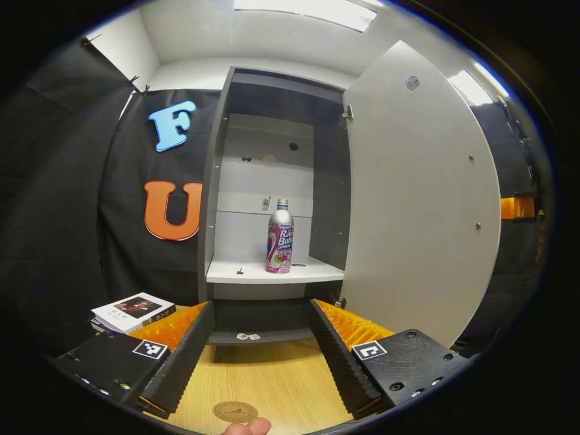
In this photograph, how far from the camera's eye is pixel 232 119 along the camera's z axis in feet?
2.034

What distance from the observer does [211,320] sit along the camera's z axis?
0.131m

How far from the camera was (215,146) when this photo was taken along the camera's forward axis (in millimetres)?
351

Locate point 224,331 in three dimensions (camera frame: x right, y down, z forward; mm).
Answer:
(-155, 328, 388)

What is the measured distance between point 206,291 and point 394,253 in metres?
0.376

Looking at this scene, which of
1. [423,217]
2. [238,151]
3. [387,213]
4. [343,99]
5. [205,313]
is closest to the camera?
[205,313]

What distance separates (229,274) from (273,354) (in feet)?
1.165

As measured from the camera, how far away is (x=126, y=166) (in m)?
0.638

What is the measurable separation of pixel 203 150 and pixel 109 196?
0.529 m

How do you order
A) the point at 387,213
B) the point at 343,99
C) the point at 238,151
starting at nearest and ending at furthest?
the point at 387,213
the point at 343,99
the point at 238,151

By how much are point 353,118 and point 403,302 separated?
50.5 centimetres

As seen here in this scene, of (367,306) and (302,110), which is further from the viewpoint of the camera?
(302,110)

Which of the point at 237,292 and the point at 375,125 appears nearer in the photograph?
the point at 375,125

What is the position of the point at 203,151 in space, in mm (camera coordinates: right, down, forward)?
(-403, -364, 808)

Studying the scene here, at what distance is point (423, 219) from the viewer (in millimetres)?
267

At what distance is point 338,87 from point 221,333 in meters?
0.858

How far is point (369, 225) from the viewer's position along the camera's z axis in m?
0.399

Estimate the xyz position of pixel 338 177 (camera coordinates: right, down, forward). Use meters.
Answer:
(0.141, -0.130, 0.532)

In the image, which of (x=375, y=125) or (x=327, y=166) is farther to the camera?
(x=327, y=166)

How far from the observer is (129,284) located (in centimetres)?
59.7

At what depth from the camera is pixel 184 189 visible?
0.732 metres

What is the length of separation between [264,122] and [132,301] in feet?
2.849

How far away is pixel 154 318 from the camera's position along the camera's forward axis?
0.376m
